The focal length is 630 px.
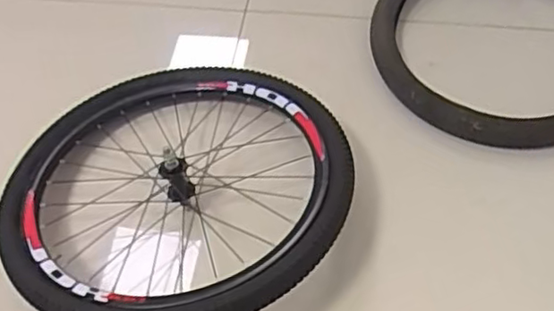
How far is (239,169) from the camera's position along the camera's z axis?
1.031m

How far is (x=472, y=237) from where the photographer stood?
3.072 ft

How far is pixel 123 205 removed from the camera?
984mm

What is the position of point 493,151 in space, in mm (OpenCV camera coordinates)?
(361, -6, 1036)

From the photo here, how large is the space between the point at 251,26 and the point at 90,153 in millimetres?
427

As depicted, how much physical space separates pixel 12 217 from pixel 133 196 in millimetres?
177

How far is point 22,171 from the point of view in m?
1.014

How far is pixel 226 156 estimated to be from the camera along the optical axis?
1027 mm

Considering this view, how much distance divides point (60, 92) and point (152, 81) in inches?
10.37

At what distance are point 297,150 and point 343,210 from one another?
16.4cm

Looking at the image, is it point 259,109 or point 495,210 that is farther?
point 259,109

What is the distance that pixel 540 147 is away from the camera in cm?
103.5

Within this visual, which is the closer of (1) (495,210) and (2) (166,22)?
(1) (495,210)

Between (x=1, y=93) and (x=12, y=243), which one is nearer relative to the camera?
(x=12, y=243)

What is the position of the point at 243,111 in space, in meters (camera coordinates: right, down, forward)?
(-0.057, -0.076, 1.113)

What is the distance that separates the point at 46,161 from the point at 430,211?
0.623m

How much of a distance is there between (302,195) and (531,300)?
1.209ft

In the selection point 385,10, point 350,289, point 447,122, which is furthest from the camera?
point 385,10

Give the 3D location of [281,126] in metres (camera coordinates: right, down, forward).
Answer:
(0.008, -0.047, 1.054)

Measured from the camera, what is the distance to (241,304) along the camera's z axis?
2.605 ft

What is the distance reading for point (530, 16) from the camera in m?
1.194

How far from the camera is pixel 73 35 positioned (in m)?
1.328

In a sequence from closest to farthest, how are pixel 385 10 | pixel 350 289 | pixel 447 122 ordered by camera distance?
pixel 350 289, pixel 447 122, pixel 385 10
